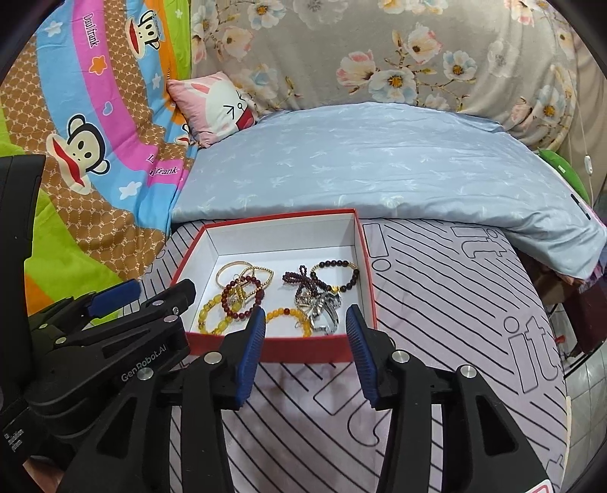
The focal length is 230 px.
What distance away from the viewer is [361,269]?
0.912 feet

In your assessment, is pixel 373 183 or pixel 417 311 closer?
pixel 417 311

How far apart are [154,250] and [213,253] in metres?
0.181

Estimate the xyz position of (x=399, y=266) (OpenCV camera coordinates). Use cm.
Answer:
(12.9, 1.5, 30.2)

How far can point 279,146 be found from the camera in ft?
2.088

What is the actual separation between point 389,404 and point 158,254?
0.473 m

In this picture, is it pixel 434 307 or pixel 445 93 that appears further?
pixel 445 93

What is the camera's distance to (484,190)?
36.4 cm

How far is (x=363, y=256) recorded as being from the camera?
250 mm

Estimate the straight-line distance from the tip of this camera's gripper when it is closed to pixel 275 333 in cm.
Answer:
14.3

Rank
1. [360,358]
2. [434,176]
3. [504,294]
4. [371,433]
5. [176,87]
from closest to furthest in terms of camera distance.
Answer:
[360,358], [371,433], [504,294], [434,176], [176,87]

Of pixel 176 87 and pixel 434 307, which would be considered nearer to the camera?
pixel 434 307

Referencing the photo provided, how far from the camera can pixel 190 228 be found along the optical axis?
451 mm

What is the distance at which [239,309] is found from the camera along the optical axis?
288mm

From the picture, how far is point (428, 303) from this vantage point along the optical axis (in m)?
0.252

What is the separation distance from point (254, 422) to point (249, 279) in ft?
0.615

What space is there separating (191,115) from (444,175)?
0.885 metres

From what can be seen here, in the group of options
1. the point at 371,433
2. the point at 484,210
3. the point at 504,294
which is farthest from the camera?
the point at 484,210

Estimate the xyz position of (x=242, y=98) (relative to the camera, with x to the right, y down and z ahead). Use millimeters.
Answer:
(-287, -724, 881)

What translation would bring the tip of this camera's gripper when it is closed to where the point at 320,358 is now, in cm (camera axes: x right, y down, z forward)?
(1.4, 6.4, 8.4)

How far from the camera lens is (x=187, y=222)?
1.557 feet

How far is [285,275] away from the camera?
0.304m

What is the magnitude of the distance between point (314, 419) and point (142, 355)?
0.177 metres

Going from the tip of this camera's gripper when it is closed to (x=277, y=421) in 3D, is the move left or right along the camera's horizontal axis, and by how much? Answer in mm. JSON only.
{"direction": "left", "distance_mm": 28}

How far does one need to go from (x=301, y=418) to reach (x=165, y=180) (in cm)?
58.9

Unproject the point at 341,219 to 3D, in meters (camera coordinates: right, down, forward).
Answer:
(0.050, -0.048, 0.316)

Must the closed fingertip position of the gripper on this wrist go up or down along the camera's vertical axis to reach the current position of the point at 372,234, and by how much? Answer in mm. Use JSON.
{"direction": "up", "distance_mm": 69}
